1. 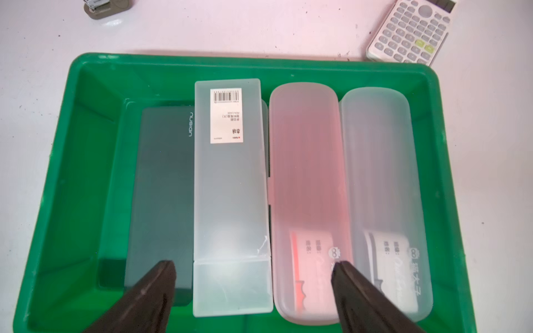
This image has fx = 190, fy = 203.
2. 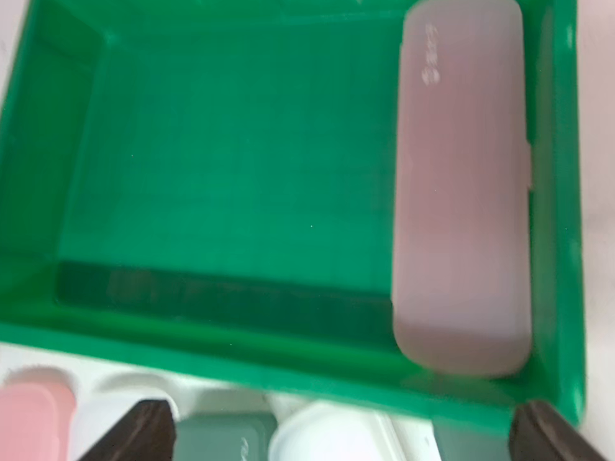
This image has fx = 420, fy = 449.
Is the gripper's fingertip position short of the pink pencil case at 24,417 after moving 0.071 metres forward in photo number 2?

Yes.

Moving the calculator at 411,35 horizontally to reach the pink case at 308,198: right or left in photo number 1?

Left.

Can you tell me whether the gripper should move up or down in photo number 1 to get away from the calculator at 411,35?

Down.

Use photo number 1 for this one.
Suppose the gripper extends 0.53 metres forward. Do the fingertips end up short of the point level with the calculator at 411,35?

No.

